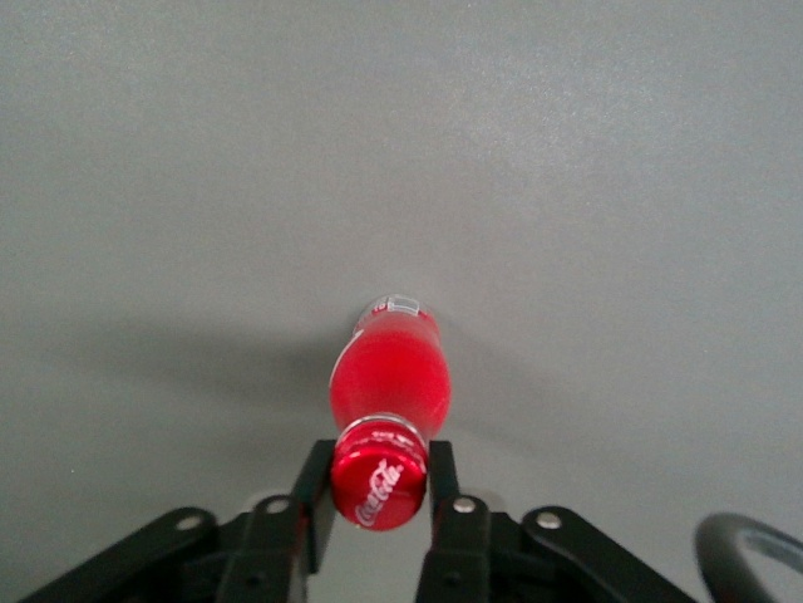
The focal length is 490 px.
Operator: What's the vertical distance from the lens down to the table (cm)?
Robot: 29.6
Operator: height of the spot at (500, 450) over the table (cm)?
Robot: 0.0
